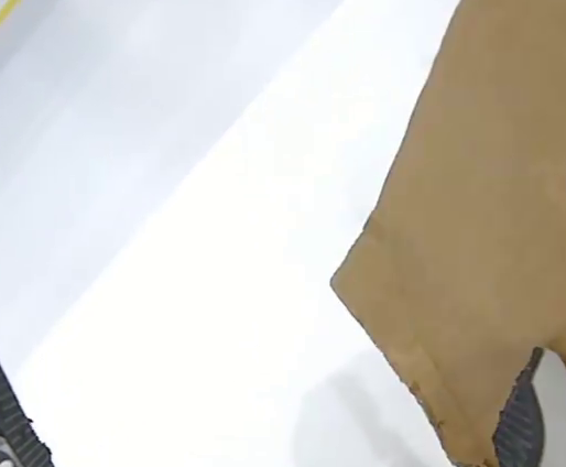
Report the depth value at point x=117, y=338. Tell me briefly. -> It's roughly 324 millimeters from the lens.
What's the z-distance of point x=160, y=434 from the camera? Tell me briefly. -> It's 279 millimeters away.
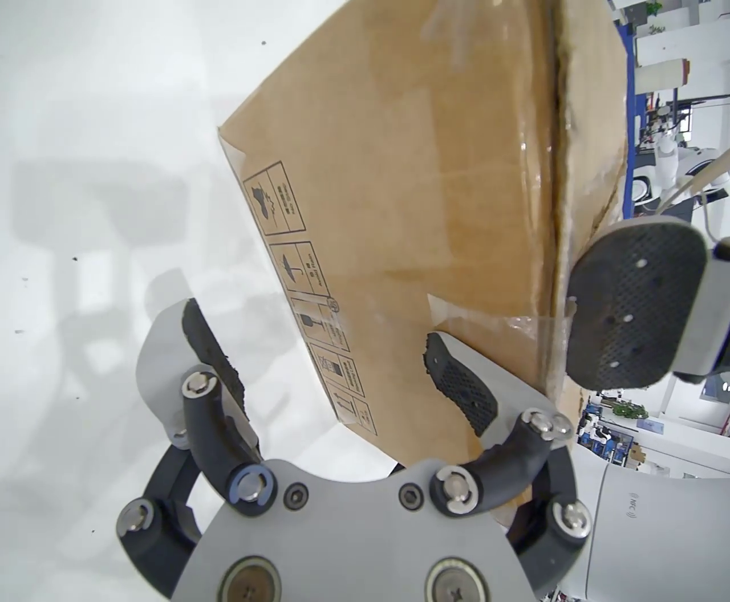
Report the depth value at point x=165, y=214. Tell me briefly. -> It's roughly 141 millimeters from the lens.
What's the z-distance of point x=401, y=111 from the camera? Tell me briefly. -> It's 76 millimeters away.
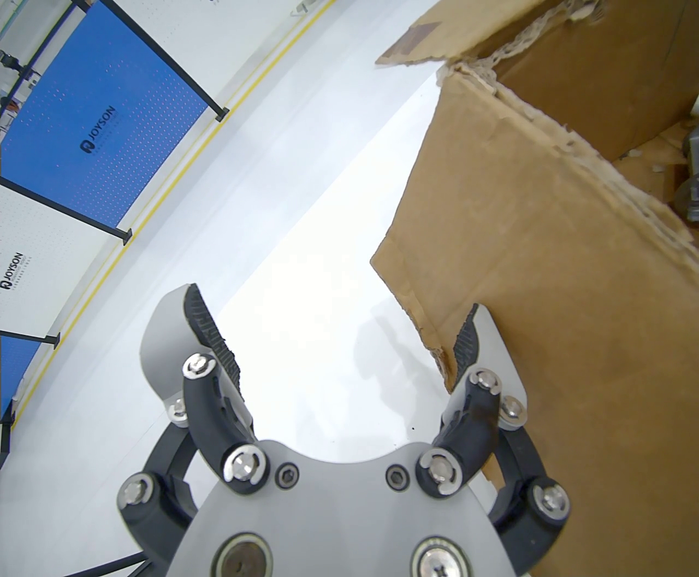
Report the depth value at point x=70, y=318. Tell me briefly. -> It's roughly 2400 millimeters from the lens.
What's the z-distance of point x=403, y=27 from the camera? Tell me briefly. -> It's 1485 millimeters away.
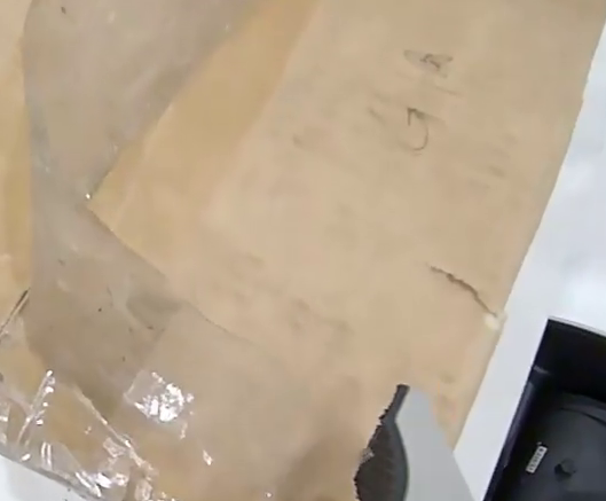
Report the depth value at point x=183, y=115. Tell me briefly. -> It's roughly 171 millimeters from the lens.
What's the z-distance of point x=96, y=135 from the camera? Tell me briefly. -> It's 158 millimeters away.
